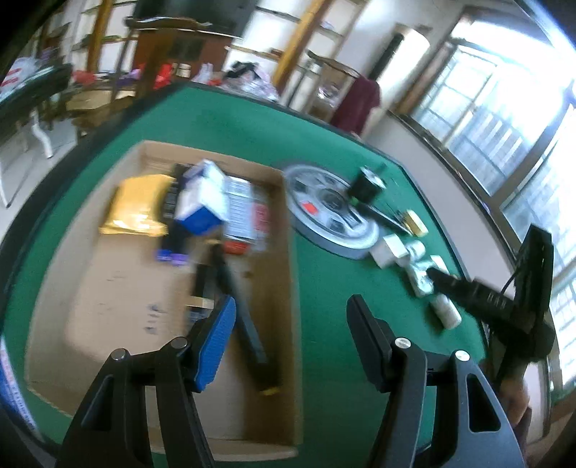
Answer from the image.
Find the depth of the spot at (224,167). (in mm) Just the number.
260

Give the pixel coordinates of a cardboard tray.
(108,288)

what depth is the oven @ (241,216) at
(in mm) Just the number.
no oven in view

Is distance camera to the spot at (296,192) smaller than 100 mm?
no

